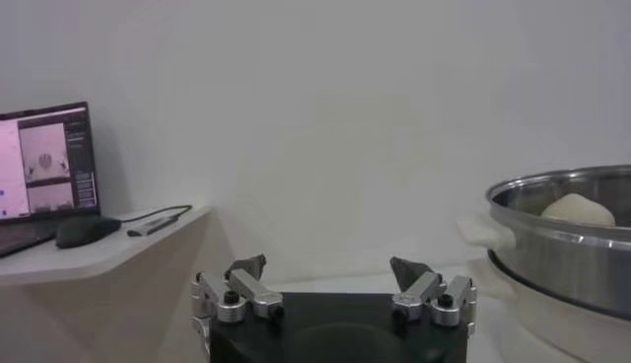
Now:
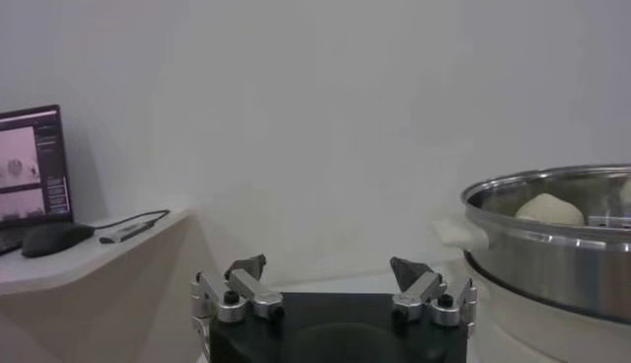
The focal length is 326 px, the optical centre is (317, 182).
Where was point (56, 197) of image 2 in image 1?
[84, 191]
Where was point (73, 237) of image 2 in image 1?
[102, 229]
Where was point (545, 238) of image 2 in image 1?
[575, 238]
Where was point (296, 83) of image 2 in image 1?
[316, 80]
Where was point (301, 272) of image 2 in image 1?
[319, 268]
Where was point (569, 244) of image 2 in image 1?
[600, 244]
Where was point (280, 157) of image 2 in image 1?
[300, 154]
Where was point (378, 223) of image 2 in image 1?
[397, 221]
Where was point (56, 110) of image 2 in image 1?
[85, 107]
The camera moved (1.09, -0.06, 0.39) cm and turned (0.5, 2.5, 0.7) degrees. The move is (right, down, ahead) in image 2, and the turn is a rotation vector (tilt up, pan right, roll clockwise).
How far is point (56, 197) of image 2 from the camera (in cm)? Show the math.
Match in image 1: (84, 191)
Lens distortion: small
With the camera's turn undone = (84, 191) rotated by (-0.5, -2.5, -0.7) degrees = (62, 197)
Parallax in x = 62 − 56 = 6 px, too small to triangulate
Estimated depth ≈ 68.3 cm
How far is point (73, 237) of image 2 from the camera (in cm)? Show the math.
Match in image 1: (102, 229)
Lens distortion: small
With the camera's turn undone = (102, 229) rotated by (-0.5, -2.5, -0.7) degrees = (81, 236)
Parallax in x = 81 − 73 = 8 px, too small to triangulate
Estimated depth ≈ 52.8 cm
